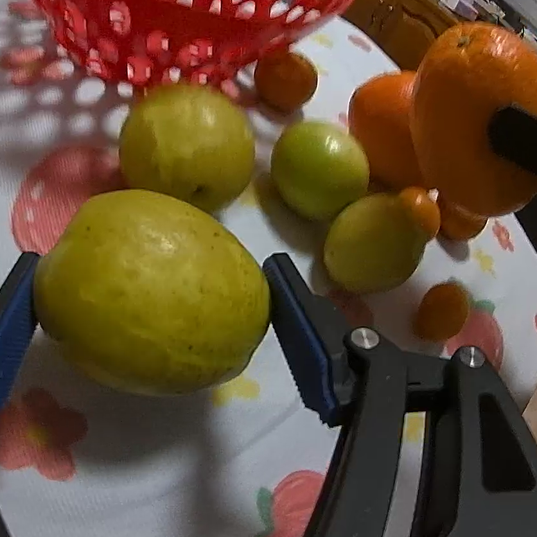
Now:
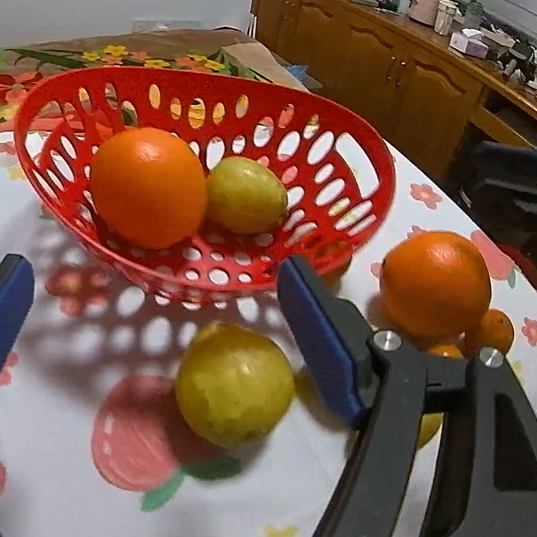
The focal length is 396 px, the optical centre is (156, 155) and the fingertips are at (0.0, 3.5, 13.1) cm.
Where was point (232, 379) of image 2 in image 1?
[187, 116]
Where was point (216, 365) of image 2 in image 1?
[171, 99]
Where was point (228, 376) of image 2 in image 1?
[183, 110]
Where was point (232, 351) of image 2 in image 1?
[187, 90]
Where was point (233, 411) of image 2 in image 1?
[185, 148]
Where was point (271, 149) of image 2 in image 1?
out of view
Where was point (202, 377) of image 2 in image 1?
[154, 109]
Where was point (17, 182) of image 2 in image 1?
out of view
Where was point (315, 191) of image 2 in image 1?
[266, 5]
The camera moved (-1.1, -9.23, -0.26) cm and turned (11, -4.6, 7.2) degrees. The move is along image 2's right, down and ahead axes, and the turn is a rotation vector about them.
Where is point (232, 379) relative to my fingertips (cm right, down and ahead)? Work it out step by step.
Same point in image 1: (187, 116)
Lens distortion: too large to triangulate
Depth by eye ≈ 16.0 cm
Right of the camera ≈ 3.5 cm
Down from the camera ≈ 10.4 cm
Offset = (right, down, depth) - fingertips = (3.5, 10.4, 16.0) - (0.0, 3.5, 13.1) = (3.5, 6.9, 2.9) cm
Between the fingers? no
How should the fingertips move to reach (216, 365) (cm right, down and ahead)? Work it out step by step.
Same point in image 1: (171, 99)
Lens distortion: too large to triangulate
Depth by eye ≈ 16.7 cm
Right of the camera ≈ 2.9 cm
Down from the camera ≈ 9.9 cm
Offset = (right, down, depth) - fingertips = (2.9, 9.9, 16.7) - (0.0, 3.5, 13.1) = (2.9, 6.4, 3.6) cm
Between the fingers? no
